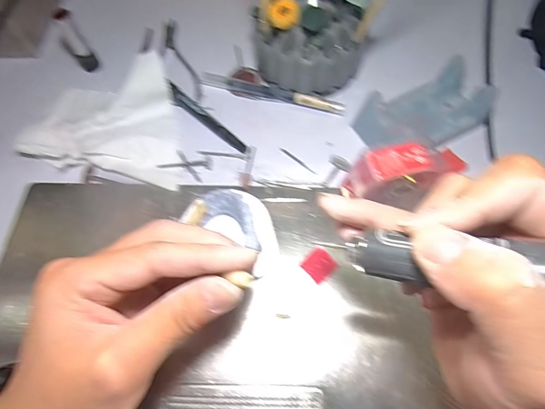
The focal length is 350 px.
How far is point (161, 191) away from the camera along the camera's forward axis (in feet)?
0.957

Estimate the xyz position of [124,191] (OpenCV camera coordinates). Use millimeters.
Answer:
(-127, -11, 298)

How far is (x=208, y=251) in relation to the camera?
164 mm

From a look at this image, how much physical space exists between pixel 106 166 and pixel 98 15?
0.247 meters

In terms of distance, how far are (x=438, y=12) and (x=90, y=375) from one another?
0.425 m

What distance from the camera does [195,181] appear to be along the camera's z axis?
0.980ft

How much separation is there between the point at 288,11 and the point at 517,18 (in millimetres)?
267

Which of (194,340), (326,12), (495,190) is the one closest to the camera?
(495,190)

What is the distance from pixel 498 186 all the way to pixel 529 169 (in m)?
0.013

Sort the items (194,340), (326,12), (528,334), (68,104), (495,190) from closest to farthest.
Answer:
(528,334), (495,190), (194,340), (326,12), (68,104)

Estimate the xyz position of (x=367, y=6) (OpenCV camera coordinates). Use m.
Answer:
(0.078, -0.164, 0.285)

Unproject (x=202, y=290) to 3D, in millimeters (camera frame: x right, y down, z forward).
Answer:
(-34, 42, 168)

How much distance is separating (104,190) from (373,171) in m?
0.226

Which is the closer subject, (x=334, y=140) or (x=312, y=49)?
(x=312, y=49)

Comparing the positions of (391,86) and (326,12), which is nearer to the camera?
(326,12)

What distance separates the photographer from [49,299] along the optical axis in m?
0.157

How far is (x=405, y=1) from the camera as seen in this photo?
1.201 feet

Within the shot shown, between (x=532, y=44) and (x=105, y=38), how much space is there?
47.9 centimetres

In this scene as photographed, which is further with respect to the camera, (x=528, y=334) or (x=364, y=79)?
(x=364, y=79)

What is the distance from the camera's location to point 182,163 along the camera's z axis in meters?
0.307

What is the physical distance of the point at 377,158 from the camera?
24.6 centimetres

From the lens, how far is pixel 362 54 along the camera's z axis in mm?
360

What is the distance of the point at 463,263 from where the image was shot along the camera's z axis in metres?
0.113
